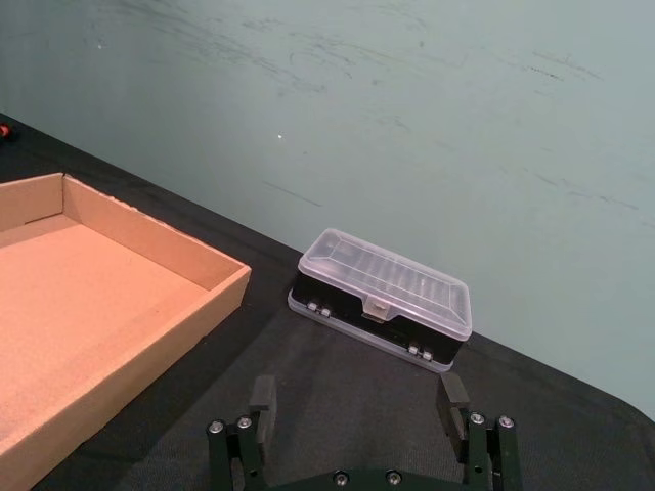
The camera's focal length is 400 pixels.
Query: how far away is the spot at pixel (301,199) from the spot at pixel (392,122)
Report lengths in cm. Leave out the unit.
Result: 21.1
Query: How far into the scene is the spot at pixel (392,122), counting from the camera? Report lengths in cm. Leave out the unit.
Result: 63.2
Query: What is the depth value of the spot at pixel (241,201)? Report lengths in cm. Leave out the unit.
Result: 77.7
Query: Give me the depth of the spot at pixel (256,296). Report lengths in cm. Leave out the unit.
Result: 36.1
Query: the spot at pixel (301,199) or the spot at pixel (640,164) nearer to camera
Result: spot at pixel (640,164)
Query: Let me know whether the spot at pixel (387,99) is farther from the camera than 40cm. True or false?
Result: true
